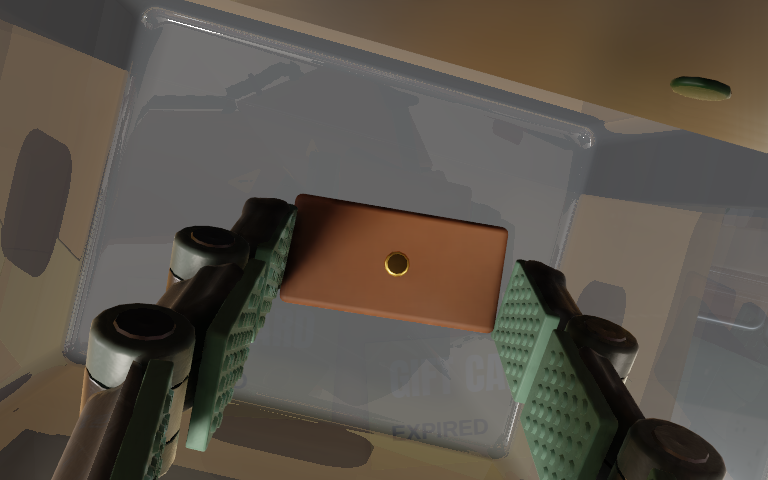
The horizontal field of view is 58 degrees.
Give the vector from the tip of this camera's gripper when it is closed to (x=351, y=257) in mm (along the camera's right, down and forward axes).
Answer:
(-12, -11, 19)

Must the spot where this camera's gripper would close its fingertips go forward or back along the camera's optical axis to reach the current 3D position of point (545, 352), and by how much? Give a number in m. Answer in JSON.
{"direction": "back", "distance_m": 0.019}

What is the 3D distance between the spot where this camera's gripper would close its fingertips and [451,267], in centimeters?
2.7

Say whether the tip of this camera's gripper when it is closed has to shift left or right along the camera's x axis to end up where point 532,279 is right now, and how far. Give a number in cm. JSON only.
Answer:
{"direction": "right", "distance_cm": 3.4}

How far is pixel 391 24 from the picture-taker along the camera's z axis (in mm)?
86

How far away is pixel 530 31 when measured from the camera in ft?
0.242

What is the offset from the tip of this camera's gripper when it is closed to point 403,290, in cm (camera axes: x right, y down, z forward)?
(0.2, -0.2, 1.9)

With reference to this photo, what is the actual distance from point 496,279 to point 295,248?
2.20 inches

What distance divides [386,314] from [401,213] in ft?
0.091

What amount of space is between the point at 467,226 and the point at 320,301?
0.148 feet

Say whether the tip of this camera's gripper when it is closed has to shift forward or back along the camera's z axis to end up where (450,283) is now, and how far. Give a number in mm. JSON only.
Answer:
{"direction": "forward", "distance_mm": 21}

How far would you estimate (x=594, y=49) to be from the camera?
7.4 cm

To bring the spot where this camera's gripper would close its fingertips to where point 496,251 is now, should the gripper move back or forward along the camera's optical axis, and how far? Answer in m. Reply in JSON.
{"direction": "forward", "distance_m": 0.022}

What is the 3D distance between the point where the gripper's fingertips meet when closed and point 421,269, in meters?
0.023

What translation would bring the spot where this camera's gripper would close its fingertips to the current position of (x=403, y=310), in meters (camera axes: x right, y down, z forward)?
(0.002, 0.003, 0.019)

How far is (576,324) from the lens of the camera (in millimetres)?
152

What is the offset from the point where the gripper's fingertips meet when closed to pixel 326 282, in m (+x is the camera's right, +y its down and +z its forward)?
(-0.019, -0.004, 0.018)

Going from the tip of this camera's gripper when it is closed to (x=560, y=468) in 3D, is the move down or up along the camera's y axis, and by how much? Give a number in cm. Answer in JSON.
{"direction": "down", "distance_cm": 2.7}

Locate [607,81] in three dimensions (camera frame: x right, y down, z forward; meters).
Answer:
(0.028, -0.020, 0.086)

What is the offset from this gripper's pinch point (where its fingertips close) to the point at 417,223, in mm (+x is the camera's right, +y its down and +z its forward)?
(6, -20, 21)
